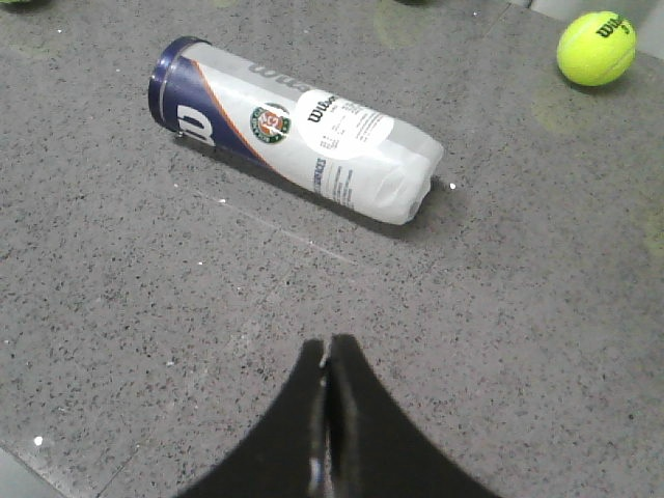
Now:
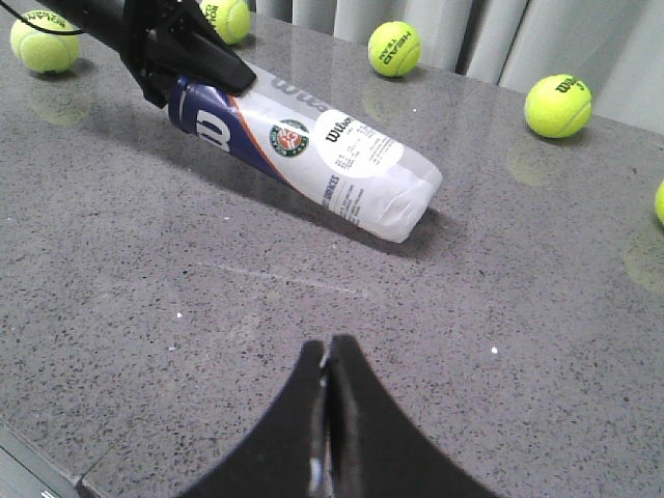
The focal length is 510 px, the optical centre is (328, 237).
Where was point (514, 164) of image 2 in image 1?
[539, 121]
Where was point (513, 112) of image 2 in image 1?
[544, 47]
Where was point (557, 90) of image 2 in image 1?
[598, 34]
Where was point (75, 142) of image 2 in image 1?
[53, 100]
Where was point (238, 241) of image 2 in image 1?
[235, 230]
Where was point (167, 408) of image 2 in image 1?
[168, 432]
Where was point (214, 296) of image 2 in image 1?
[211, 299]
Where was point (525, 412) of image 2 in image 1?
[527, 433]
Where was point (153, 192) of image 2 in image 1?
[141, 167]
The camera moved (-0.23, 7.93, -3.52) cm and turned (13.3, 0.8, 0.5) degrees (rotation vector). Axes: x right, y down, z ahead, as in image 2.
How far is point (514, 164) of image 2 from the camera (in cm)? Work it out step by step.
Same point in image 1: (539, 121)
Lens distortion: small
Corrected for the turn = (539, 121) rotated by (-13.3, -0.8, -0.5) degrees = (525, 240)
Parallax in y = 240 − 164 = 76 px
Pixels from centre = 240 − 237 = 3 px
Depth = (focal length × move down − pixels from centre × move ahead) ÷ parallax = (510 × 7.93 − 3 × (-3.52)) ÷ 76 = (4044.3 − (-10.56)) ÷ 76 = 4054.86 ÷ 76 = 53.4 cm
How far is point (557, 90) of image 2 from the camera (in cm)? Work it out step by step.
Same point in image 1: (598, 34)
Lens distortion: small
Corrected for the turn = (598, 34) rotated by (-13.3, -0.8, -0.5) degrees = (572, 160)
Parallax in y = 160 − 90 = 70 px
Pixels from centre = 160 − 237 = -77 px
Depth = (focal length × move down − pixels from centre × move ahead) ÷ parallax = (510 × 7.93 − (-77) × (-3.52)) ÷ 70 = (4044.3 − 271.04) ÷ 70 = 3773.26 ÷ 70 = 53.9 cm
